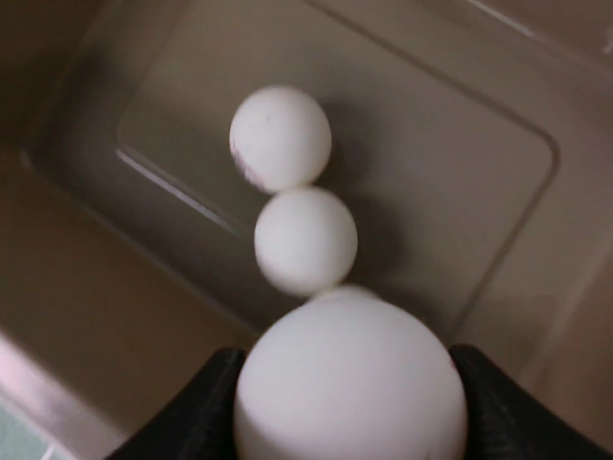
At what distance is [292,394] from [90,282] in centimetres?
15.2

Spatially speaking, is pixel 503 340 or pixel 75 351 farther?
pixel 503 340

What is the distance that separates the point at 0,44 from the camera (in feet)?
0.826

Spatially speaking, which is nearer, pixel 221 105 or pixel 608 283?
pixel 608 283

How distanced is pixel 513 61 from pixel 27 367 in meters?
0.213

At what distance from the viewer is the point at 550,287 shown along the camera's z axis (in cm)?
23.0

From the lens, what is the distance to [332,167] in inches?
9.99

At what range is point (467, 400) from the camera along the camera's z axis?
96 mm

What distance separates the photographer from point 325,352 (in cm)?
8.9

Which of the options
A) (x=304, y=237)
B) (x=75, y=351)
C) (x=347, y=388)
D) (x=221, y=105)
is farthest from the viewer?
(x=221, y=105)

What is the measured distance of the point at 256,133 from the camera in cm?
21.6

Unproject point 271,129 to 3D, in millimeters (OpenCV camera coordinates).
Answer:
(-13, -37, 215)

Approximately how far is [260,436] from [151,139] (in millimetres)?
210

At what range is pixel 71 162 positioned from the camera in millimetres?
277

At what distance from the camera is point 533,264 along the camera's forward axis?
233 millimetres

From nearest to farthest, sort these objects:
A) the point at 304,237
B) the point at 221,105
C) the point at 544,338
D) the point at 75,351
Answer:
1. the point at 75,351
2. the point at 304,237
3. the point at 544,338
4. the point at 221,105

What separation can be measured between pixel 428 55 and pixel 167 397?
0.573 ft

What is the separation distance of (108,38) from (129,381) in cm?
17.8

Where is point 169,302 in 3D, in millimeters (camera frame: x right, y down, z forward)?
(-55, 29, 237)

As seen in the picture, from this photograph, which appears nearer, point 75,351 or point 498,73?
point 75,351

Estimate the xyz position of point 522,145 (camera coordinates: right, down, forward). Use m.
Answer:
(0.090, -0.035, 0.240)

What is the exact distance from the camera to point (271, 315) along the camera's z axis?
0.250 metres
